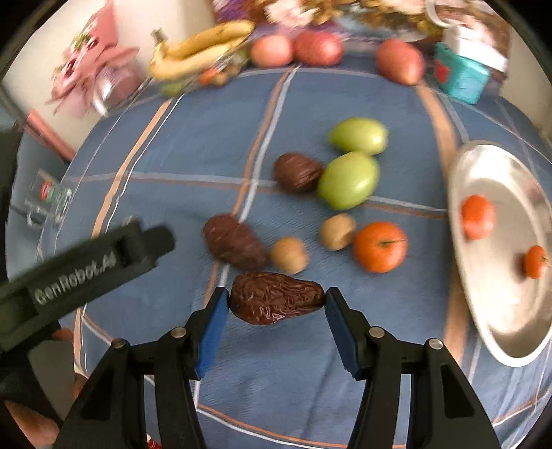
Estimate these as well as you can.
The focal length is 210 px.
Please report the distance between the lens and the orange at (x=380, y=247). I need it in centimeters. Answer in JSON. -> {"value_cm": 12.5}
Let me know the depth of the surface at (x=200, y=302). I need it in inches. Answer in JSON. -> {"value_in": 6.4}
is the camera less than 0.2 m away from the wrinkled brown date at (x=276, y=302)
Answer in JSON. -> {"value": true}
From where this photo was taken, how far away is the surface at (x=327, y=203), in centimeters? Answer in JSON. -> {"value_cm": 17.0}
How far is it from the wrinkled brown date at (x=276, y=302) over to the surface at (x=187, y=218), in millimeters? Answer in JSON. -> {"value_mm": 134}
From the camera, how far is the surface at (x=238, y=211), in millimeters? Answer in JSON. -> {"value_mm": 184}
